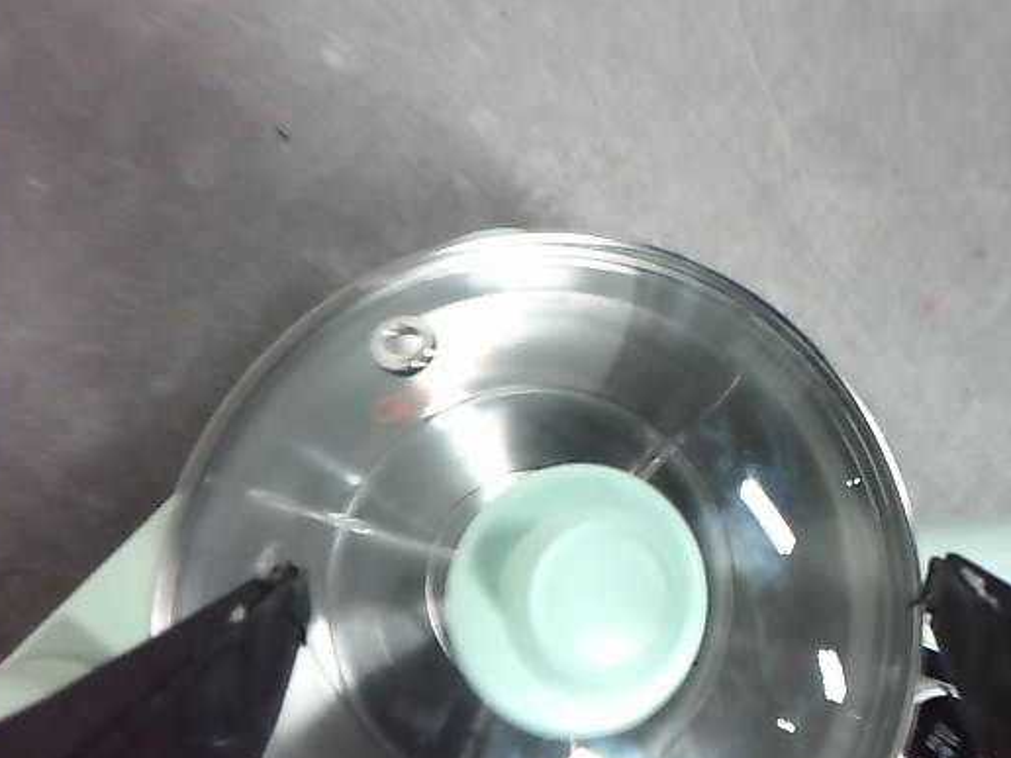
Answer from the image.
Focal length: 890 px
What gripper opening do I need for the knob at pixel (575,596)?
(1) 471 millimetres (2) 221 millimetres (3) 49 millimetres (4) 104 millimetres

3

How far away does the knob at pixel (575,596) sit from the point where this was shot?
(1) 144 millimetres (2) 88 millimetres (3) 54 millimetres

1

